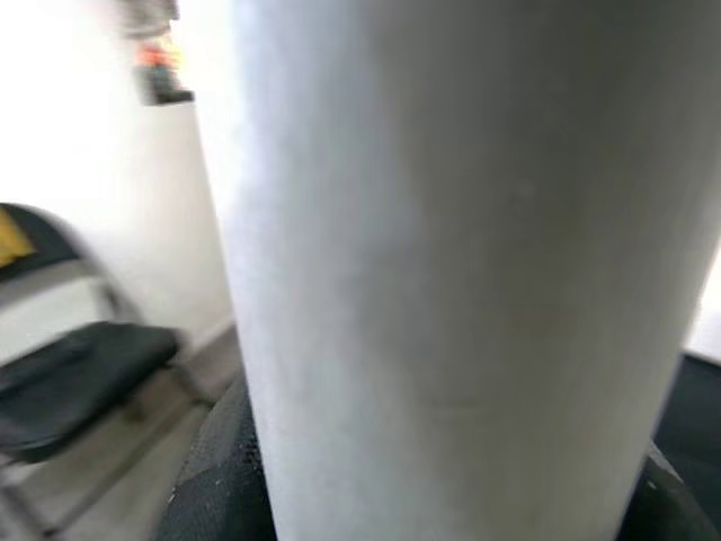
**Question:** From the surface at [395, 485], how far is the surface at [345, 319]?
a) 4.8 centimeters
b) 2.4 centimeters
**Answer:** b

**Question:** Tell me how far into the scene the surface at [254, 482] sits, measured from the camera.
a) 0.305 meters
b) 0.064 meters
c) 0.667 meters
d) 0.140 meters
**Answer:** b

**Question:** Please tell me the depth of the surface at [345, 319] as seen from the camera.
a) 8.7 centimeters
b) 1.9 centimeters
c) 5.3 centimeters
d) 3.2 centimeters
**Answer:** c

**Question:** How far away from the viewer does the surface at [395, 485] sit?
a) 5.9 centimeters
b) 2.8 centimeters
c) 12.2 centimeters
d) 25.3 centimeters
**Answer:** a

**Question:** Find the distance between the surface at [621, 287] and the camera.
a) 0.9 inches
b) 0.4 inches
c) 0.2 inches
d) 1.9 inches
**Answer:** d

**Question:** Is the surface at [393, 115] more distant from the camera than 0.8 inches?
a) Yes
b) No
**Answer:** a

